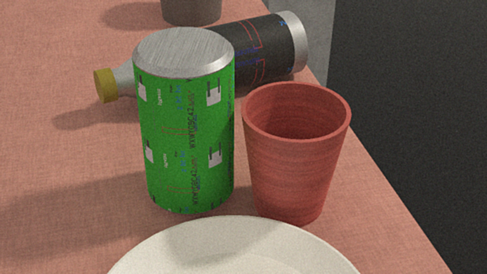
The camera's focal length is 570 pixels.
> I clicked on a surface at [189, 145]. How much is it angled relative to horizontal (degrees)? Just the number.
90
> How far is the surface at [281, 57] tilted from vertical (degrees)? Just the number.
8
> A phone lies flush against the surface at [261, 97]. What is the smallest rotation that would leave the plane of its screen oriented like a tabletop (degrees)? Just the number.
82
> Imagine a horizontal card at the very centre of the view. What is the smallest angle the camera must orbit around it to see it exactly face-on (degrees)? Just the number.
54
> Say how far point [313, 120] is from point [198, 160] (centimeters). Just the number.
9
